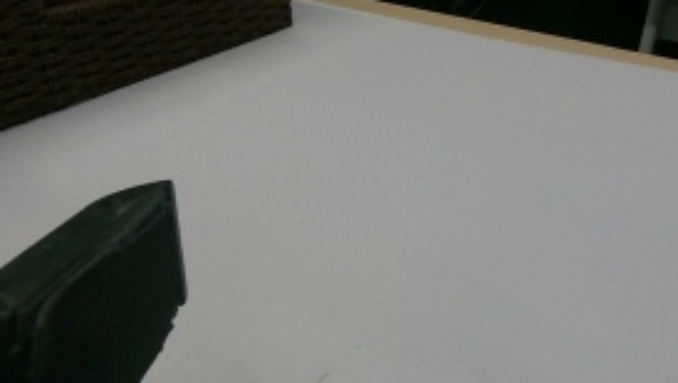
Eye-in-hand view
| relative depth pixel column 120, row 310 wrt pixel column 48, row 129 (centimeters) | -32.7 |
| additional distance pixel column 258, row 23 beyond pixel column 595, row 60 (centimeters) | 8.3 |
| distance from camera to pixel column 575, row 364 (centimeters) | 20.7 |
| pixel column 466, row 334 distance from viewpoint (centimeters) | 22.3 |
